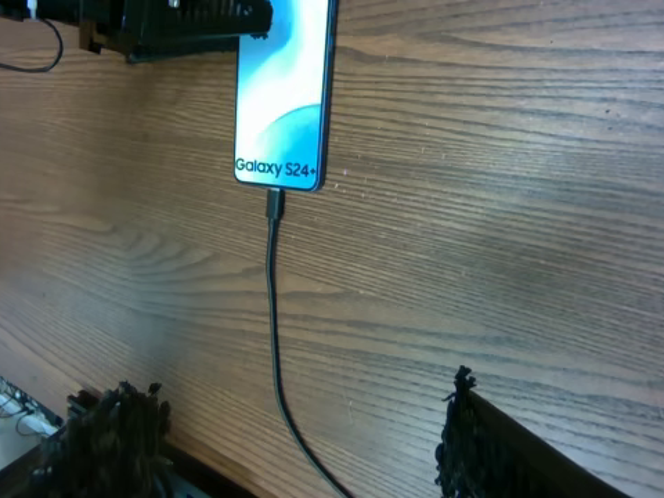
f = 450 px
Move the end effector until it points at the phone seen at (285, 61) — how far in each direction, sideways and vertical, in centimetres?
left: 1.4, then up: 6.0
Tell me whether the jaws would still fall short of the phone seen at (285, 61) once pushed 10cm along their axis. Reply YES or NO.
YES
